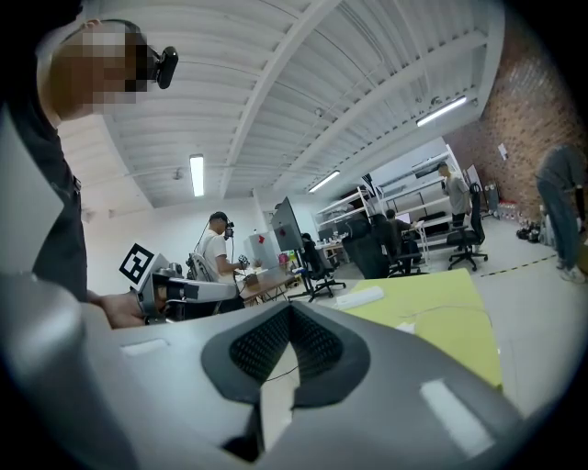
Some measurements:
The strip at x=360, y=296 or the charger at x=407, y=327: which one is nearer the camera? Pretty sure it's the charger.
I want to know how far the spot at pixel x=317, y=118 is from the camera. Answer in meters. 1.896 meters or so.
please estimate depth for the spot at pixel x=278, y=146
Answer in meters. Around 2.391 meters.
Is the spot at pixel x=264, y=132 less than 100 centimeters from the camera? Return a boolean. false
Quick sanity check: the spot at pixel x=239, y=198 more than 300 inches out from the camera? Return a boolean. false
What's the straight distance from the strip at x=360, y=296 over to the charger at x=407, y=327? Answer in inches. It's about 10.9 inches.
